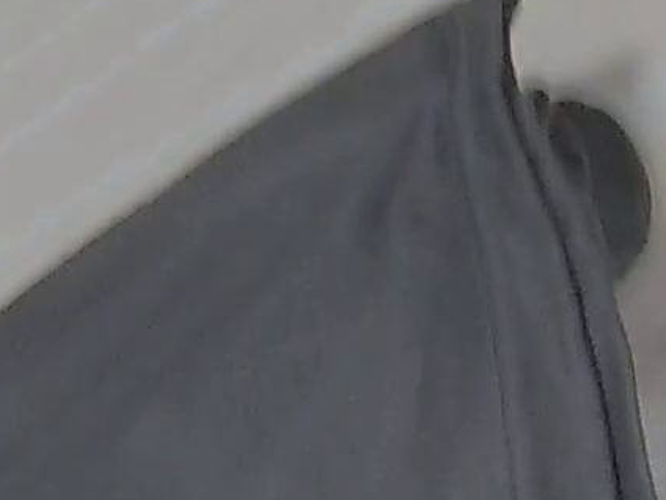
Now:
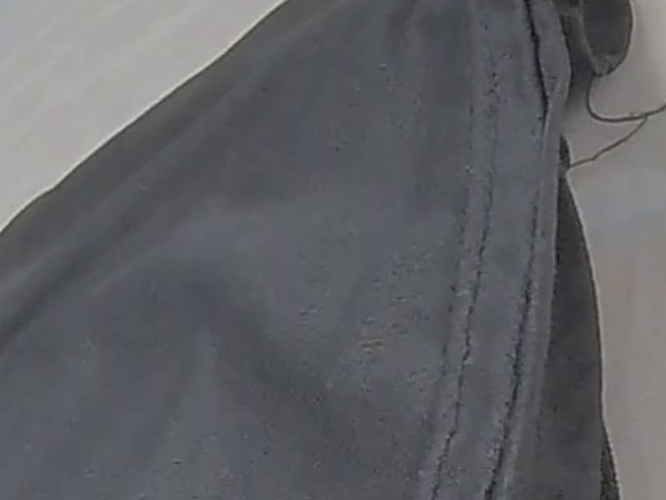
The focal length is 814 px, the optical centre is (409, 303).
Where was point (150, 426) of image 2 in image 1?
out of view
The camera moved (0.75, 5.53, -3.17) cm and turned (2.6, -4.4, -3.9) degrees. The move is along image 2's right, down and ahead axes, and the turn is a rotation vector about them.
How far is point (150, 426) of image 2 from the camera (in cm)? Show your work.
Same point in image 1: out of view, so can't triangulate
Depth ≈ 17.8 cm
